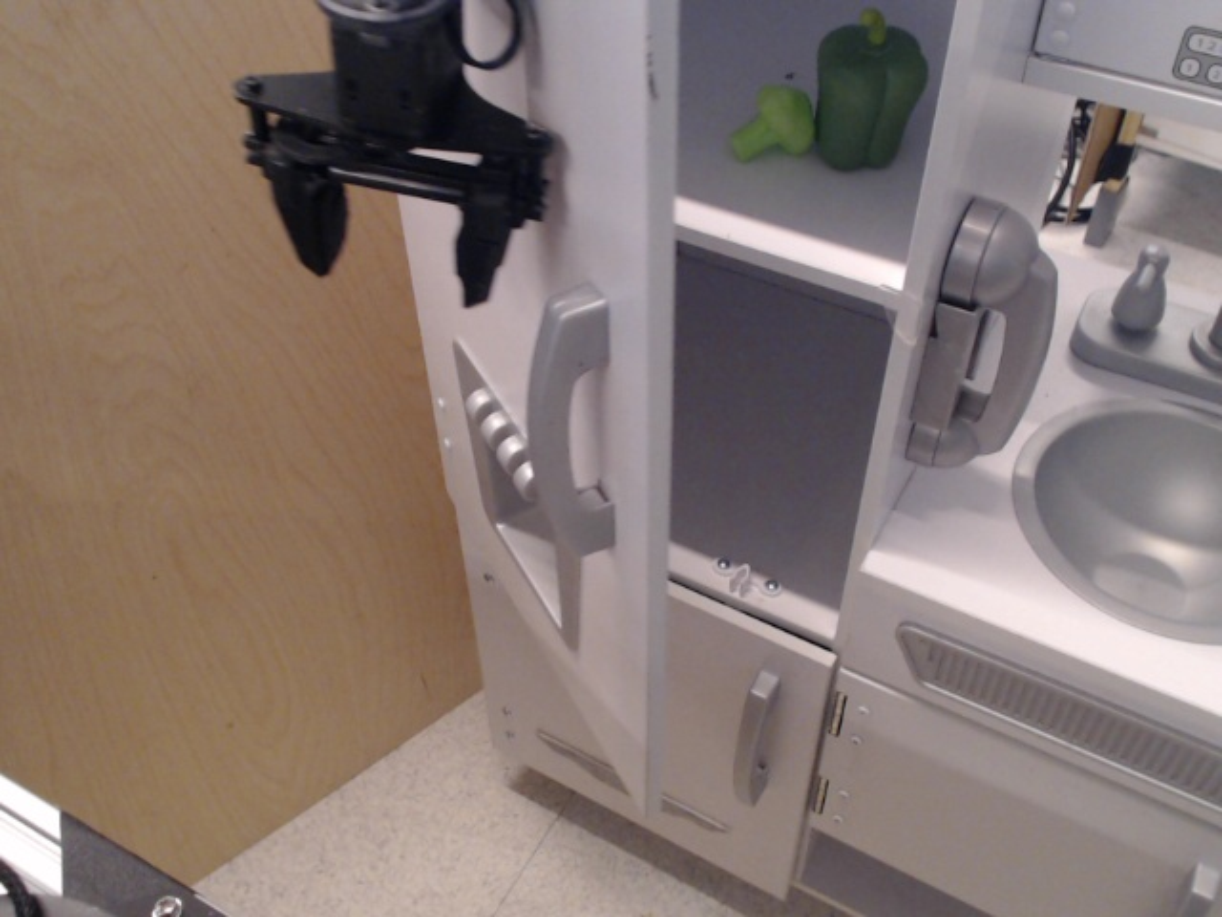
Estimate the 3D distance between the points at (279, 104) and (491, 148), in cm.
6.9
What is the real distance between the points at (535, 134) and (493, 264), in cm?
4.7
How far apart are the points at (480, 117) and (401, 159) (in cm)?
3.1
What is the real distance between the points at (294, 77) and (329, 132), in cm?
2.1
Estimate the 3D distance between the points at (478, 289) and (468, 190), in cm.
3.8
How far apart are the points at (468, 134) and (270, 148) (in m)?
0.07
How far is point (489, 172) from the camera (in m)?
0.37
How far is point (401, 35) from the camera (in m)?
0.33
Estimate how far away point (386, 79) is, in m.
0.35
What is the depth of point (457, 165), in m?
0.38
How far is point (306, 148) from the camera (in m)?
0.38
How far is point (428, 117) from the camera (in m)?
0.36
